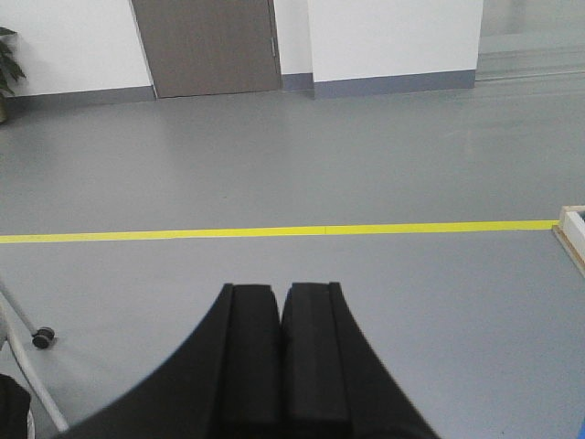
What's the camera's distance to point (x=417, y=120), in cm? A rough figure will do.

240 centimetres.

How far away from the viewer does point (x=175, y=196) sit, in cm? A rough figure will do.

203 centimetres.

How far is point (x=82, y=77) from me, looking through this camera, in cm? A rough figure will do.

325 centimetres.

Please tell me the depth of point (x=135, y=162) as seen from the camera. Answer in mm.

2392 millimetres.

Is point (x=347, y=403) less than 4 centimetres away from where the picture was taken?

No.

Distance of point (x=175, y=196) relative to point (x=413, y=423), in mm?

2000 millimetres.

